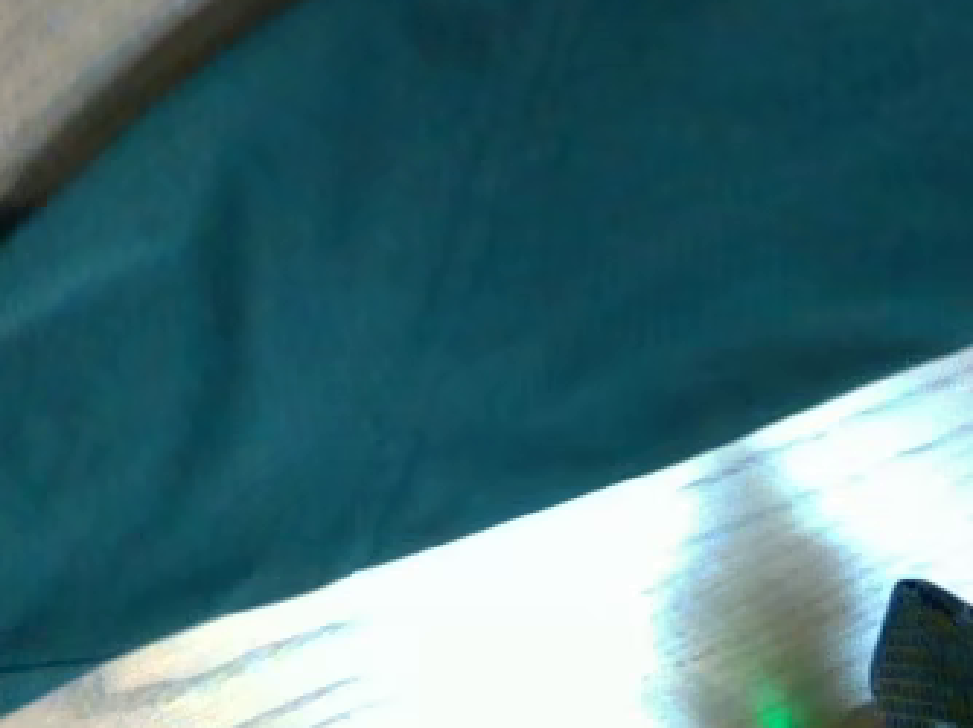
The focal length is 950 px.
Looking down the gripper's axis, the fingertips are behind the black fabric located at <598, 184> by 13 centimeters.
Relative to the gripper, the black fabric located at <598, 184> is on the right.
